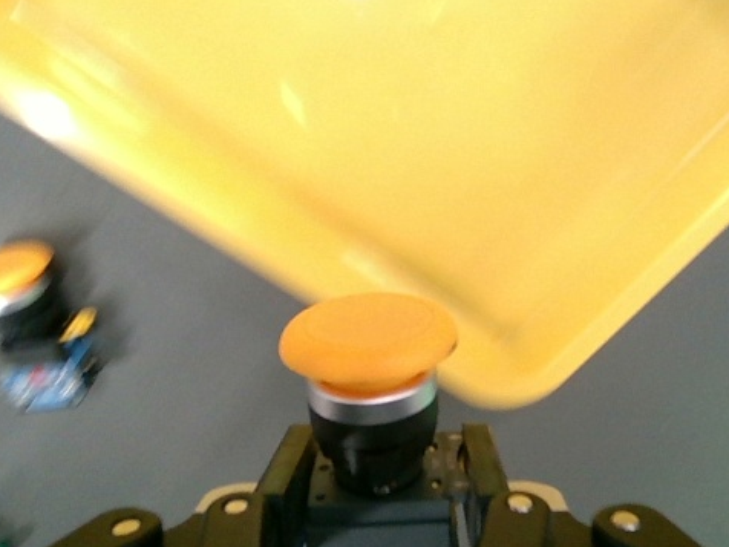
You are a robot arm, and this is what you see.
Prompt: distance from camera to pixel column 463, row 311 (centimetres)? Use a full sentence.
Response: The z-distance from the camera to pixel column 463, row 311 is 32.0 cm.

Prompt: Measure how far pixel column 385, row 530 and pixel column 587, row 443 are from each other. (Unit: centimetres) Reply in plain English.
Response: Straight-line distance, pixel column 385, row 530 to pixel column 587, row 443: 28.2 cm.

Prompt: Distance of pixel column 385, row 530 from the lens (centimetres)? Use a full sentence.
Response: Measured from the camera, pixel column 385, row 530 is 12.6 cm away.

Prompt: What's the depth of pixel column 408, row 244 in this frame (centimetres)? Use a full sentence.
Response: The range from the camera to pixel column 408, row 244 is 30.2 cm.

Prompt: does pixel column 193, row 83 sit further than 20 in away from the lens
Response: no

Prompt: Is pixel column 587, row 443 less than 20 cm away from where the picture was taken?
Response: no

